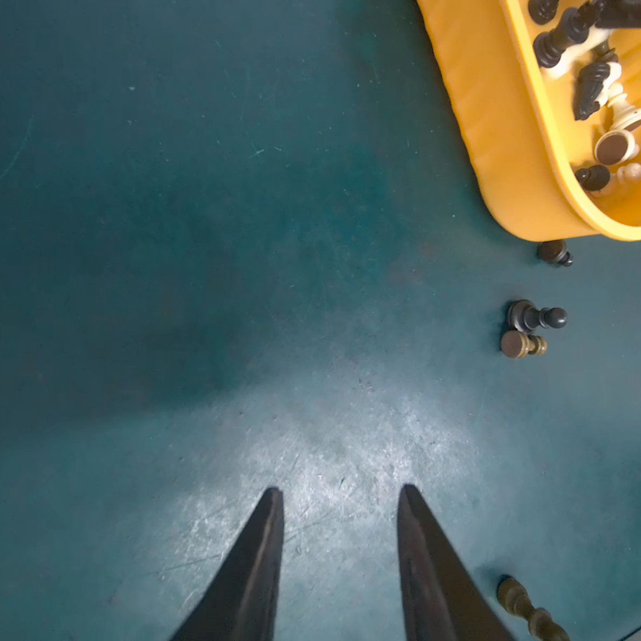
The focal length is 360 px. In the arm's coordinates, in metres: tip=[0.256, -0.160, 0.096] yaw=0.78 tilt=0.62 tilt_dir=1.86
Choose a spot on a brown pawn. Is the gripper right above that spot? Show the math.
Brown pawn: at (520, 345)
Spot straight below the gripper: (284, 434)
Gap right in the picture ≈ 0.136 m
Gap up in the picture ≈ 0.039 m
Picture right, in the arm's axes = (cos(yaw), sin(yaw)) = (cos(0.78), sin(0.78)) = (0.711, 0.703)
Picture up, in the arm's axes = (-sin(yaw), cos(yaw)) = (-0.703, 0.711)
Move = gap right × picture right + gap up × picture up = 0.136 × (0.711, 0.703) + 0.039 × (-0.703, 0.711) = (0.069, 0.123) m
Goal = tip + move = (0.256, -0.160) + (0.069, 0.123) = (0.325, -0.037) m
Distance to move = √(0.069² + 0.123²) = 0.141 m
Lined up (within 0.02 m)? 0.141 ≥ 0.02, so no
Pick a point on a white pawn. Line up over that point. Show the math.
White pawn: at (626, 177)
Spot straight below the gripper: (284, 434)
Gap right in the picture ≈ 0.214 m
Gap up in the picture ≈ 0.138 m
Picture right, in the arm's axes = (cos(yaw), sin(yaw)) = (cos(0.78), sin(0.78)) = (0.711, 0.703)
Picture up, in the arm's axes = (-sin(yaw), cos(yaw)) = (-0.703, 0.711)
Move = gap right × picture right + gap up × picture up = 0.214 × (0.711, 0.703) + 0.138 × (-0.703, 0.711) = (0.055, 0.249) m
Goal = tip + move = (0.256, -0.160) + (0.055, 0.249) = (0.311, 0.089) m
Distance to move = √(0.055² + 0.249²) = 0.255 m
Lined up to begin with (within 0.02 m)? 0.255 ≥ 0.02, so no
